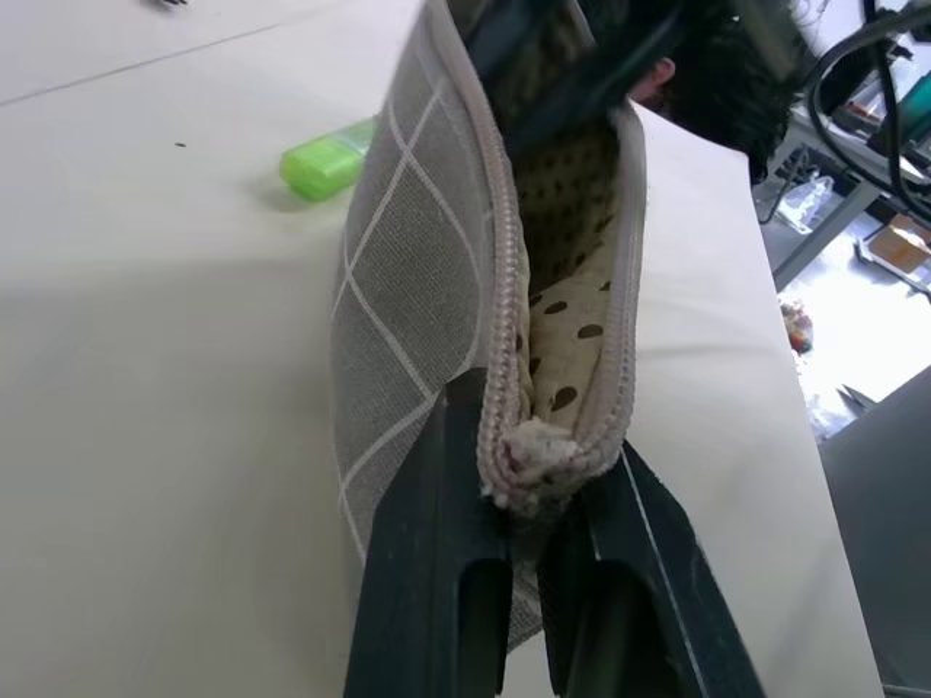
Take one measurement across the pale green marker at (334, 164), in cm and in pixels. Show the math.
Actual size ≈ 3.1 cm
Edge pixels: (323, 136), (344, 189)
Size in pixels = √((344 − 323)² + (189 − 136)²) = 57 px
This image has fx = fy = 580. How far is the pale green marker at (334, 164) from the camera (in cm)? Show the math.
Distance = focal length × actual size / size in pixels = 580 × 3.1 / 57 = 31.5 cm
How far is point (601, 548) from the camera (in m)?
0.059
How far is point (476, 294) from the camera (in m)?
0.101
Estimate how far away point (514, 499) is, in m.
0.062
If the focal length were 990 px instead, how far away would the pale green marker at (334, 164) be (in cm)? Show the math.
Distance = focal length × actual size / size in pixels = 990 × 3.1 / 57 = 53.8 cm
